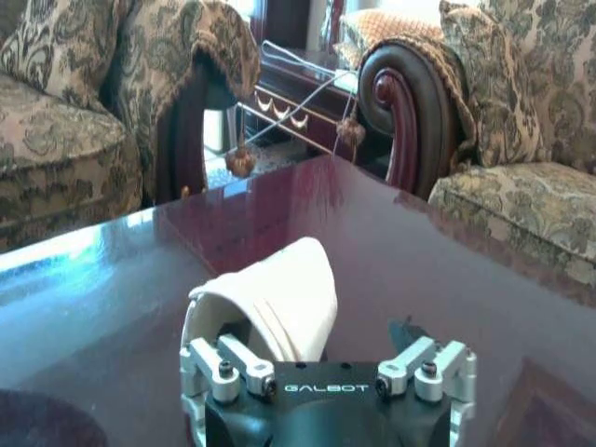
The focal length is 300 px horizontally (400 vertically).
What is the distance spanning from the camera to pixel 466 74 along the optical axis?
0.918 meters

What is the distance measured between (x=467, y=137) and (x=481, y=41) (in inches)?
8.62

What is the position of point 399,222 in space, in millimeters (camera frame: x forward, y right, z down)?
(434, 139, -7)

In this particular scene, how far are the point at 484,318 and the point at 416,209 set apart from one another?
0.190 meters

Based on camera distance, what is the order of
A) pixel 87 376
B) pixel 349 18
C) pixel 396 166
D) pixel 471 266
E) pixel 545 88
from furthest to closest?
1. pixel 349 18
2. pixel 545 88
3. pixel 396 166
4. pixel 471 266
5. pixel 87 376

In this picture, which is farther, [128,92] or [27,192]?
[128,92]

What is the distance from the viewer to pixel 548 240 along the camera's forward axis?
68.8cm

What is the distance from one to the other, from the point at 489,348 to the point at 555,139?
1.164 metres

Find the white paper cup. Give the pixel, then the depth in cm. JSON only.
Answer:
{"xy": [270, 303], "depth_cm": 16.5}

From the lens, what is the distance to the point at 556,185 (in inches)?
32.63

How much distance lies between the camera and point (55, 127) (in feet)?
2.051

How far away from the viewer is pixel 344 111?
113.7 centimetres

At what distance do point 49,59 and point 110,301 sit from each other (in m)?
0.749

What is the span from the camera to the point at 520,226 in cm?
72.0

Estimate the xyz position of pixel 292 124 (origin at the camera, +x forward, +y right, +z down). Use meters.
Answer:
(1.347, -0.040, -0.347)

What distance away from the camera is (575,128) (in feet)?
3.500

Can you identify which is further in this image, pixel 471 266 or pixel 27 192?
pixel 27 192

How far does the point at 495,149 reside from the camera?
877 mm
